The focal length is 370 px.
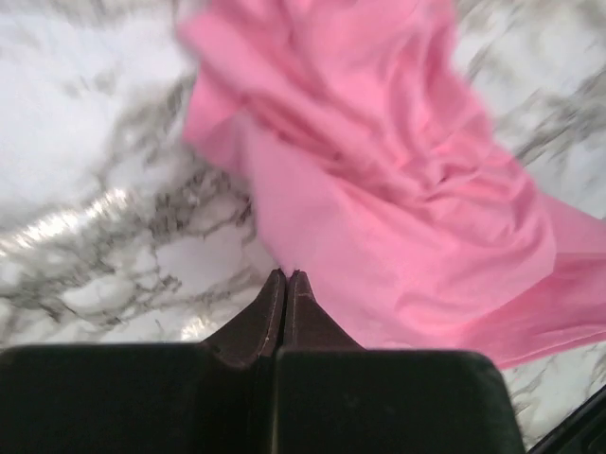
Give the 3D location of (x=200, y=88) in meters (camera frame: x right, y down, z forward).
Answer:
(-0.067, -0.091, 0.235)

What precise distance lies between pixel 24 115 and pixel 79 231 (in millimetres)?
70

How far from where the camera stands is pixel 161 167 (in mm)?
235

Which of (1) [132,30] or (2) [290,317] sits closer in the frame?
(2) [290,317]

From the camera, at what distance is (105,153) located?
223 millimetres

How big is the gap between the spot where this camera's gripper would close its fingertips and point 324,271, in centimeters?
9.4

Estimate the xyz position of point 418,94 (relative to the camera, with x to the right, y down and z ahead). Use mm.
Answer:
(72, -87, 232)

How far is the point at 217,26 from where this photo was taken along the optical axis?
0.229 m

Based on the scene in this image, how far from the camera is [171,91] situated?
23.3 cm

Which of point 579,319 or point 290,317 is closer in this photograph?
point 290,317

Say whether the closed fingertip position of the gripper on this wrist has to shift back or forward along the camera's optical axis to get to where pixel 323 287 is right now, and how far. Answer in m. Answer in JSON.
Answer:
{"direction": "forward", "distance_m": 0.095}

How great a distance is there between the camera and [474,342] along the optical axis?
339 mm

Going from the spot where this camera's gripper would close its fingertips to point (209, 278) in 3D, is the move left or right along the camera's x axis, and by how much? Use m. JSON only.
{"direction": "left", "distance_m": 0.059}

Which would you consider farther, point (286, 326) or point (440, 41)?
point (440, 41)

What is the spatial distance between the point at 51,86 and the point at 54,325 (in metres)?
0.141

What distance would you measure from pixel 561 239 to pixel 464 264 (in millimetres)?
111

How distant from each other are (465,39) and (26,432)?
1.215 ft

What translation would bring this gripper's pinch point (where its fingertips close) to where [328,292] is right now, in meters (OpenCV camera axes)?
(0.021, 0.022, 0.099)

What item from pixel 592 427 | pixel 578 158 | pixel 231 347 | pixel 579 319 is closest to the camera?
pixel 231 347

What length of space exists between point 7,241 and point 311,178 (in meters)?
0.178

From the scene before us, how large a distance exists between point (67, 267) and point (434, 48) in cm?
26.1

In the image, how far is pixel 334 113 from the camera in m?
0.225

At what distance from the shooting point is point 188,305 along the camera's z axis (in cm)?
25.1

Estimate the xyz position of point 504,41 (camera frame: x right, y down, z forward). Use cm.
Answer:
(17.8, -17.1, 32.8)

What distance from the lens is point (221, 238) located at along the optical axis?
9.99 inches

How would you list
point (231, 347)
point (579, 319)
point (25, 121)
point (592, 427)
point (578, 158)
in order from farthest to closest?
point (592, 427) → point (578, 158) → point (579, 319) → point (25, 121) → point (231, 347)

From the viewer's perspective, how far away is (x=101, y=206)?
0.739 ft
